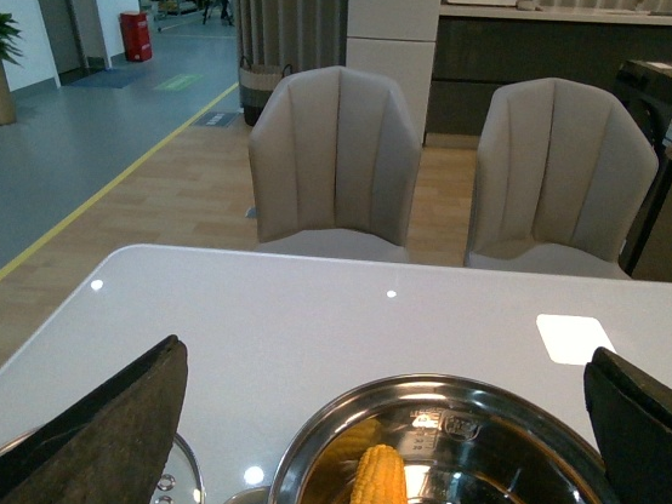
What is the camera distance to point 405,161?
1311mm

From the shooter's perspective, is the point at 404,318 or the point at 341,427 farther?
the point at 404,318

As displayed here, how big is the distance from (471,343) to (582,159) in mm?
946

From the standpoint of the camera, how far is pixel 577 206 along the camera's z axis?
1396 millimetres

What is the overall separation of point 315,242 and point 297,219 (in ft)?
0.347

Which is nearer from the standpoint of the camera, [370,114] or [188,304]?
[188,304]

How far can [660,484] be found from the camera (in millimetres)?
78

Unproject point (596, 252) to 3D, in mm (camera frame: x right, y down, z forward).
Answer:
(756, 2, 1392)

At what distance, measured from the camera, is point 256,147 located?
131.6 cm

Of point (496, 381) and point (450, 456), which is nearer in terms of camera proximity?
point (450, 456)

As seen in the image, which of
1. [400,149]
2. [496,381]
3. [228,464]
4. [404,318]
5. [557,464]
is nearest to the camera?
[557,464]

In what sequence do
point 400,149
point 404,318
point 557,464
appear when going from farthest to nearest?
point 400,149 → point 404,318 → point 557,464

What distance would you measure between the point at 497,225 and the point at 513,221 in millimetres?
60

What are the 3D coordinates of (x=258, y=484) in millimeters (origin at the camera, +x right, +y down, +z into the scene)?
(-72, 218, 450)

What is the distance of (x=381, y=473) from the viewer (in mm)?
333

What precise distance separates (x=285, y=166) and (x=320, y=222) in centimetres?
22.0

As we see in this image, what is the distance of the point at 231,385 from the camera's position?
56.4 cm

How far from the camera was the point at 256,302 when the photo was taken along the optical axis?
70.8 centimetres

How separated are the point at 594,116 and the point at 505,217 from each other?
35.5 cm

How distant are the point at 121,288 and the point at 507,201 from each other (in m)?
1.067

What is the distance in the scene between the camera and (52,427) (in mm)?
71

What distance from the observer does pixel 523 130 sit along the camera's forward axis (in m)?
1.323

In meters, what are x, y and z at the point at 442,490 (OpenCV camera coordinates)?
(0.088, 0.197, 0.396)
